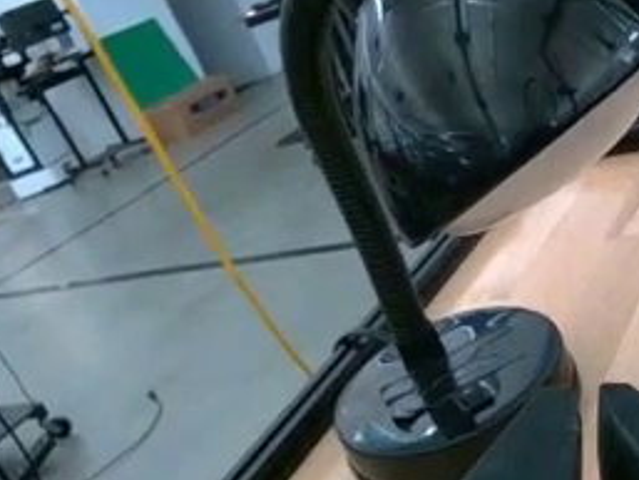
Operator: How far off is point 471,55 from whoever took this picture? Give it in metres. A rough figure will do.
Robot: Approximately 0.26 metres.
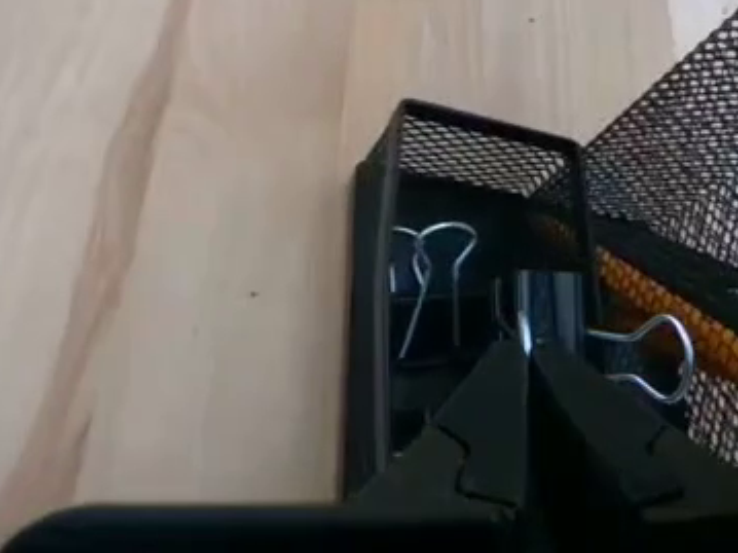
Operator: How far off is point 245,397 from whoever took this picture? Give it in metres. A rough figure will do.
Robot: Approximately 0.16 metres.
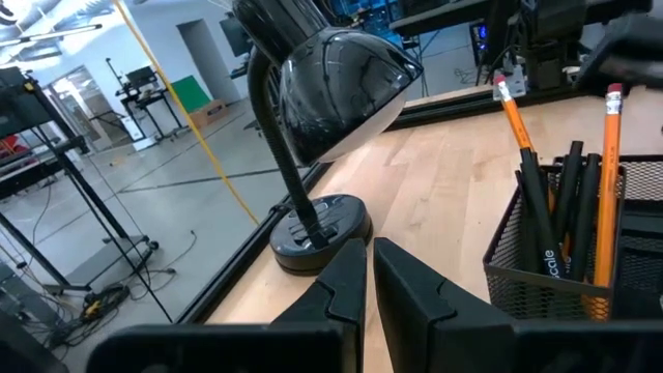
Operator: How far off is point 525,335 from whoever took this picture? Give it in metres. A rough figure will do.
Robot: Approximately 0.03 metres.
